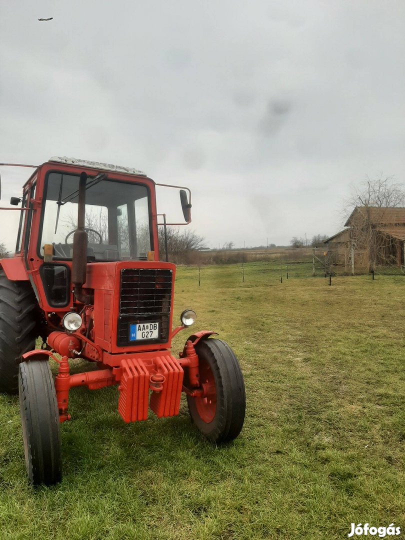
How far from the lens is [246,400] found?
4363 mm

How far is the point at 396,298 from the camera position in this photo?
38.7 ft

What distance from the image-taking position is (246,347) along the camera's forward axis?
6738 millimetres

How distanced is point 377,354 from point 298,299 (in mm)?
6406

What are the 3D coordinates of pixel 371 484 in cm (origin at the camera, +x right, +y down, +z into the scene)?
(121, 153, 267)

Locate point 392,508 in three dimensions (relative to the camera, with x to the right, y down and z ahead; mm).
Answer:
(1242, 1558, 2447)

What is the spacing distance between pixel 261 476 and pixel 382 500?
0.81m

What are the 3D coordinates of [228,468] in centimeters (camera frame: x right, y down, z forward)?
(20, 152, 288)

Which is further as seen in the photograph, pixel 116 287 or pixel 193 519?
pixel 116 287

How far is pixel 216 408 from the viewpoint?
3.20m

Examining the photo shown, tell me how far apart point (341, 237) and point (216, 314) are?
21.6 metres

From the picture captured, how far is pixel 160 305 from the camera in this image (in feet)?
10.7

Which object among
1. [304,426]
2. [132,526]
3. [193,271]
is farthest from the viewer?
[193,271]

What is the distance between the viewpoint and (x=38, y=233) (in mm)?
3863

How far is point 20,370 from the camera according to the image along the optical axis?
9.34ft

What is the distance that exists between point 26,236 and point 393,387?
4.66 metres

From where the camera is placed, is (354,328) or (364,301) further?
(364,301)

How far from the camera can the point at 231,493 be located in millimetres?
2582

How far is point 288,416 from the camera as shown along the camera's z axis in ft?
12.8

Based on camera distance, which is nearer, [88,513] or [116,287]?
[88,513]

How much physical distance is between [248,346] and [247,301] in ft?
18.6

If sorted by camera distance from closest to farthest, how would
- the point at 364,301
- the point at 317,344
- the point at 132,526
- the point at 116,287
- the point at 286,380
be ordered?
the point at 132,526 → the point at 116,287 → the point at 286,380 → the point at 317,344 → the point at 364,301

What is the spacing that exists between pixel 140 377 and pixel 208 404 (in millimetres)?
956
